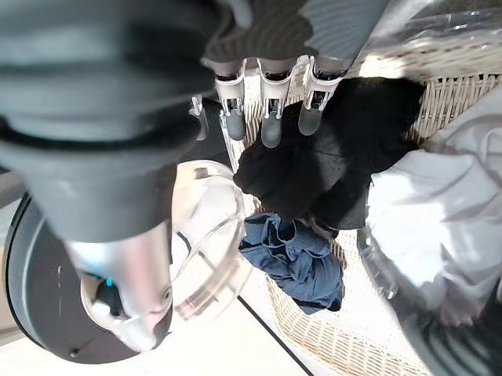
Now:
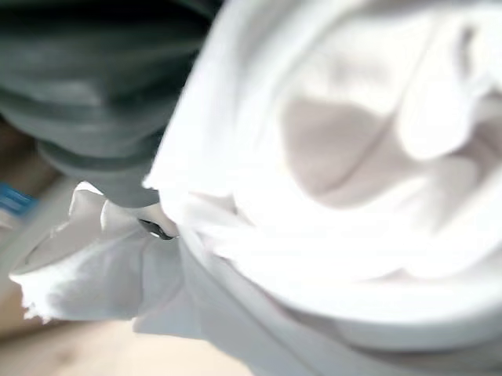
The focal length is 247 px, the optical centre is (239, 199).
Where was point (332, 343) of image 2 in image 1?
out of view
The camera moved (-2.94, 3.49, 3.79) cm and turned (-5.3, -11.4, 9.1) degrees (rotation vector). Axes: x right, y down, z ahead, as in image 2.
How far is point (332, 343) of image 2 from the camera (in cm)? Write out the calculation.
Match in image 1: out of view, so can't triangulate
Depth by eye ≈ 9.1 cm
